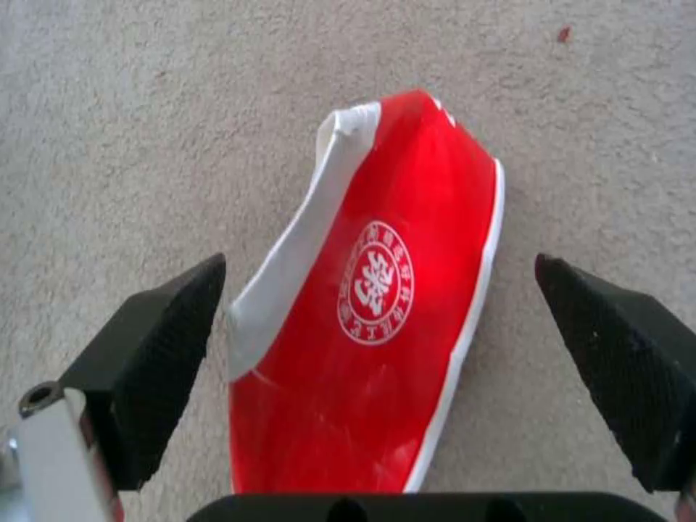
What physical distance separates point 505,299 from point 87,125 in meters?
0.251

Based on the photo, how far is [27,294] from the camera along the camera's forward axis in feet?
0.636

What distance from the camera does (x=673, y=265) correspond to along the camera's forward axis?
0.491ft

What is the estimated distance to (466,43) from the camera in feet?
0.618

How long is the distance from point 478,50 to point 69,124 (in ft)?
0.806

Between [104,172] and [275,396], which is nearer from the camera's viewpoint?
[275,396]

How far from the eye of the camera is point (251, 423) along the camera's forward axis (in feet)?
0.478

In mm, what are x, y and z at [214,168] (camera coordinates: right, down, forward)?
(-76, -39, 200)

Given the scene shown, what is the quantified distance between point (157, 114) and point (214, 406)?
5.43 inches

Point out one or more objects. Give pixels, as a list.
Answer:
- flattened paper carton (370,304)

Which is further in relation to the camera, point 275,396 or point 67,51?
point 67,51

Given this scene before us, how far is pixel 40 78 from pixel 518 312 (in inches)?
12.03

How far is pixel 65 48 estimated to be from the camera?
0.767 feet

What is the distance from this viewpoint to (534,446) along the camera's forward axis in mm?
149

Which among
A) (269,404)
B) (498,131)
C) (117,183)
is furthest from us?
(117,183)

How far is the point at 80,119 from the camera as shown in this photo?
0.718ft

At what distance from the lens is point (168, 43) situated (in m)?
0.225

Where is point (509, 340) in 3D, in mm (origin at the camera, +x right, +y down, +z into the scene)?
(72, 27, 157)
